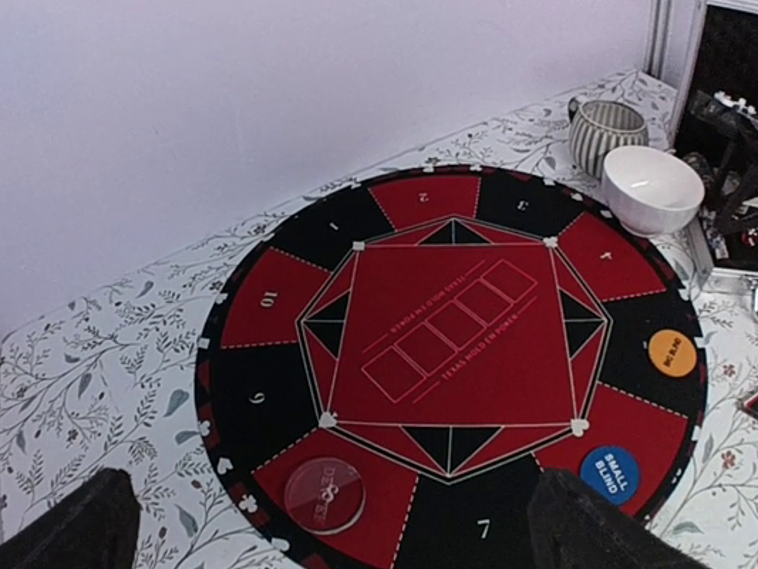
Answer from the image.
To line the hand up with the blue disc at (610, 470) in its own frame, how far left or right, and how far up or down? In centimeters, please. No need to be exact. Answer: Right: 21 cm / down: 18 cm.
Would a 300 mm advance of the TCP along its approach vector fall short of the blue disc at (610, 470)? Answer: No.
